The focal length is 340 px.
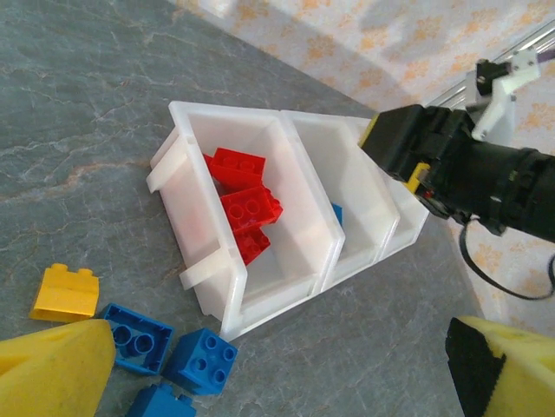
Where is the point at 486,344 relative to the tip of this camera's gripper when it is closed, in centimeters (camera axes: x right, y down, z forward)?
(4.6, -0.5, -1.9)

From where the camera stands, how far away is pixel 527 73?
265 millimetres

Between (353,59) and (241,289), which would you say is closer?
(241,289)

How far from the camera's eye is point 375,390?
37.3 centimetres

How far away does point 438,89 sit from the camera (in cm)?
73.1

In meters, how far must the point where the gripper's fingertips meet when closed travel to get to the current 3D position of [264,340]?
0.234

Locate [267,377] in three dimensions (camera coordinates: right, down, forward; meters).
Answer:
(-0.005, 0.147, 0.298)

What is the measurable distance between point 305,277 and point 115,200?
6.99 inches

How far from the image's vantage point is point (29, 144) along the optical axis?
0.834 feet

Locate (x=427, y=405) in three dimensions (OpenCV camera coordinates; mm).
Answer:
(190, 242, 417)

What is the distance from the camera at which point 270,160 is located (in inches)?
13.53

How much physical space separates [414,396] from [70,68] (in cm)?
50.9

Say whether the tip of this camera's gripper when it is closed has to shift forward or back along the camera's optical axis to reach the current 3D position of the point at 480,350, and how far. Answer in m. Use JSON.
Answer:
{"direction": "back", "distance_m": 0.017}

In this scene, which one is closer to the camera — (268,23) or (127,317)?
(127,317)

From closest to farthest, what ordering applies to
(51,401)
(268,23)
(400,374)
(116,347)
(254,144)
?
(51,401) → (116,347) → (254,144) → (400,374) → (268,23)

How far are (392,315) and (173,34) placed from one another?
0.450 metres

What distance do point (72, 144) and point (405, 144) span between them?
271mm

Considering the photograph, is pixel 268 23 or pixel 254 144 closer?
pixel 254 144

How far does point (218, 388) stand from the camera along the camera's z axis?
22.9cm

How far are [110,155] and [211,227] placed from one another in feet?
0.392

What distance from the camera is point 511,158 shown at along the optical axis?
0.786 feet

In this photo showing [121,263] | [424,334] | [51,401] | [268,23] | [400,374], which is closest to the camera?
[51,401]

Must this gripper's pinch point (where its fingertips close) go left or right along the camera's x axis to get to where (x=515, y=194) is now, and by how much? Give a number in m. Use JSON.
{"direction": "right", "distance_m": 0.166}

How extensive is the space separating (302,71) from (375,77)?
17.9 centimetres

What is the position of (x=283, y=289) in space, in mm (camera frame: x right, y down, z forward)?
(8, 68, 291)

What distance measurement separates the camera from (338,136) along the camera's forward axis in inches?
16.64

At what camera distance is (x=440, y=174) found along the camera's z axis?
262 mm
